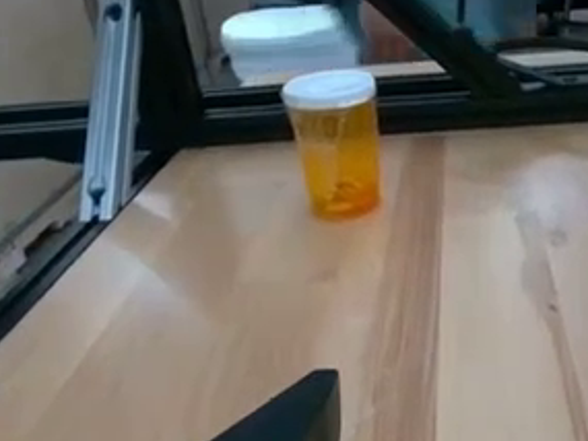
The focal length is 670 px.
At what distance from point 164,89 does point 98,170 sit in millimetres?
83

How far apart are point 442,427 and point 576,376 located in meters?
0.051

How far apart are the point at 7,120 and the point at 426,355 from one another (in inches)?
16.01

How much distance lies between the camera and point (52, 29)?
2439mm

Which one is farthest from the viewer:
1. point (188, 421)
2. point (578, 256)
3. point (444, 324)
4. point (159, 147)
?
point (159, 147)

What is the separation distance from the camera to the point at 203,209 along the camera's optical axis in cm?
39.1

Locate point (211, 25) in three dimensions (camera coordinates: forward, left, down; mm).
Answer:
(3570, 391, -968)

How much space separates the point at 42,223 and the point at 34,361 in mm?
2091

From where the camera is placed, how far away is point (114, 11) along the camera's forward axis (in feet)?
1.458

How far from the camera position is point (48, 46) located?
2.424m

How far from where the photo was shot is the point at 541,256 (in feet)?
0.932

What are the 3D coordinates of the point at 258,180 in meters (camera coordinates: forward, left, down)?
(0.417, 0.019, -0.023)

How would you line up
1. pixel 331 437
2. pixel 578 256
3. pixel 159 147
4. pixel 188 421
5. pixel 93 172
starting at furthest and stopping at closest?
pixel 159 147 > pixel 93 172 > pixel 578 256 > pixel 188 421 > pixel 331 437

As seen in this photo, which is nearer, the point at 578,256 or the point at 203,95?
the point at 578,256

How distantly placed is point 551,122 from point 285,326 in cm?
25.6

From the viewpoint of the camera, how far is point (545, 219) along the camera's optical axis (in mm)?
315

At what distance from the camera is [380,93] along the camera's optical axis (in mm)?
482

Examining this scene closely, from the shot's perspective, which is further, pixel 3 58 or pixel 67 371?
pixel 3 58

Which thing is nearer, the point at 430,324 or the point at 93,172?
the point at 430,324

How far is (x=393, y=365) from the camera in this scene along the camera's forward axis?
0.777 feet

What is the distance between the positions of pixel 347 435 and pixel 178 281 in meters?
0.138

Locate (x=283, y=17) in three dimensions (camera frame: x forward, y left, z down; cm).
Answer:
(215.0, 2.0, -61.8)

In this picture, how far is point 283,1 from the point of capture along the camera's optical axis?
2.373 meters
